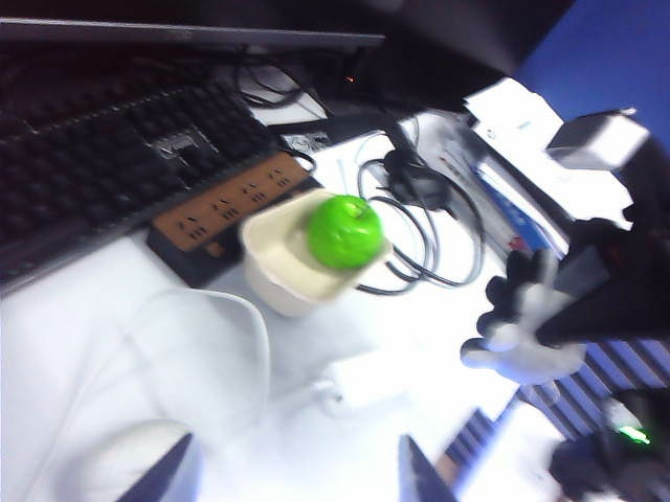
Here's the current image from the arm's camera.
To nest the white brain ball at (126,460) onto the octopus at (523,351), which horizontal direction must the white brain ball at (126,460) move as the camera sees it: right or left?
Right
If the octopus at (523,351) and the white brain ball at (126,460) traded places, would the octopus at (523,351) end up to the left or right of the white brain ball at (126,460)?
Left
